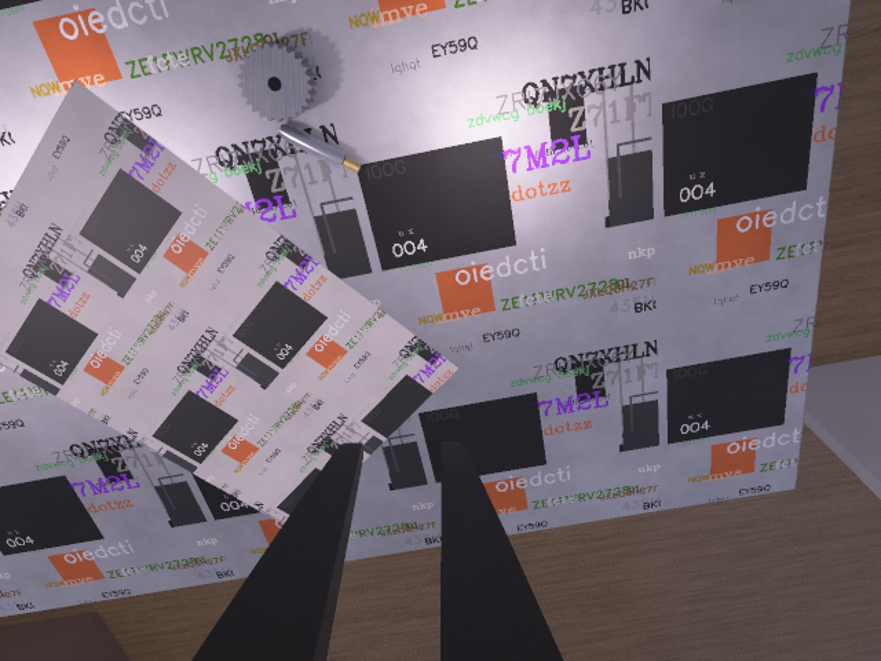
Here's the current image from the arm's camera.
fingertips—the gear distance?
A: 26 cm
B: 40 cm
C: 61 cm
A

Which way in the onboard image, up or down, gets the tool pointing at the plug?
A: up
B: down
A

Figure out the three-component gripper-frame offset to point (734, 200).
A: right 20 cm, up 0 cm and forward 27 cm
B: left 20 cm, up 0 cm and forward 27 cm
A

